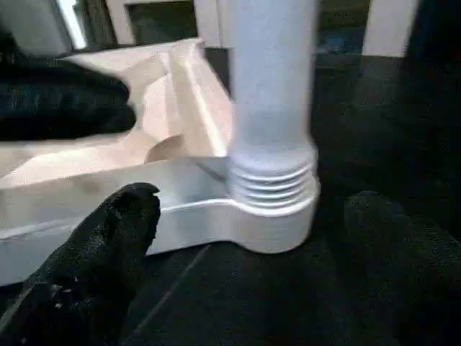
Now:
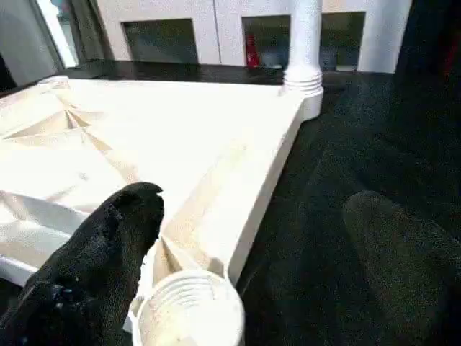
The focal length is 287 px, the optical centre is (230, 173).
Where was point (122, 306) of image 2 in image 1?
on the gripper
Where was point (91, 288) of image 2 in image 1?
on the gripper
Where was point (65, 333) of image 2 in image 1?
on the gripper
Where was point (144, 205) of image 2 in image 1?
on the gripper
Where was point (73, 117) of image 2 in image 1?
hidden
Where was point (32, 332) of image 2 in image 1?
on the gripper
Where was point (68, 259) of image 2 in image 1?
on the gripper
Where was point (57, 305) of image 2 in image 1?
on the gripper
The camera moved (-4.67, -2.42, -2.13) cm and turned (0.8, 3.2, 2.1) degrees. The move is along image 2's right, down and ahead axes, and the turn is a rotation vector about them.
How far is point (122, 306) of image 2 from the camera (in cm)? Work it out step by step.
Match in image 1: it moves with the camera, so can't triangulate
Depth ~ 7.2 cm
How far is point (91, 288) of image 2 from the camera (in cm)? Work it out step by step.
Match in image 1: it moves with the camera, so can't triangulate
Depth ~ 6.0 cm
